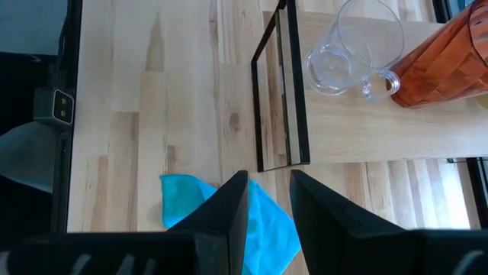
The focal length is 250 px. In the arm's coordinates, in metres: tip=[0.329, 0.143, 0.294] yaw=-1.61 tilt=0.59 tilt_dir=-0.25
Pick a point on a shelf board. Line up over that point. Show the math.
Shelf board: at (367, 130)
Going straight down, the gripper lands at: (229, 188)
Gap right in the picture: about 0.160 m
Gap up in the picture: about 0.070 m
Picture right, in the arm's axes = (cos(yaw), sin(yaw)) = (cos(-1.61), sin(-1.61)) = (-0.039, -0.999)
Picture up, in the arm's axes = (-sin(yaw), cos(yaw)) = (0.999, -0.039)
Move = gap right * picture right + gap up * picture up = 0.160 * (-0.039, -0.999) + 0.070 * (0.999, -0.039) = (0.064, -0.163) m
Target = tip + move = (0.329, 0.143) + (0.064, -0.163) = (0.393, -0.020) m
Distance to move = sqrt(0.064^2 + (-0.163)^2) = 0.175 m
Lined up before moving (within 0.02 m)? 0.175 >= 0.02, so no
